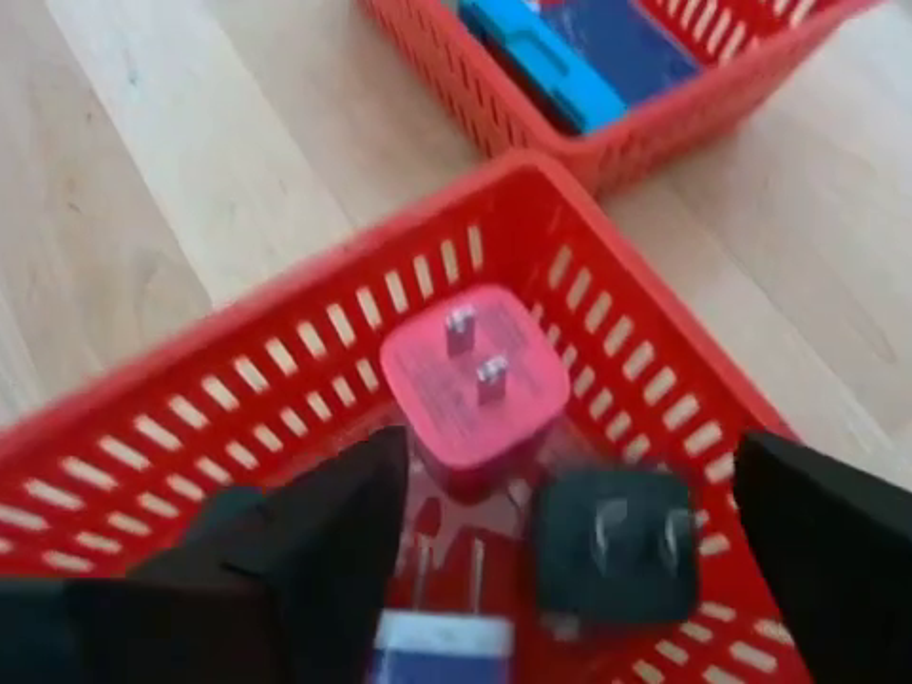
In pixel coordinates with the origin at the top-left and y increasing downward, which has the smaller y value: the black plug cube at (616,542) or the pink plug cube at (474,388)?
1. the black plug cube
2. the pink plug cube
2. the pink plug cube
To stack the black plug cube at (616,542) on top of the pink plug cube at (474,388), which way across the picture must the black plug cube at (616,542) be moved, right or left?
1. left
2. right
1. left
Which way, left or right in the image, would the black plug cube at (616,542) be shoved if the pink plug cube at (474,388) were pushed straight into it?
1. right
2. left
1. right
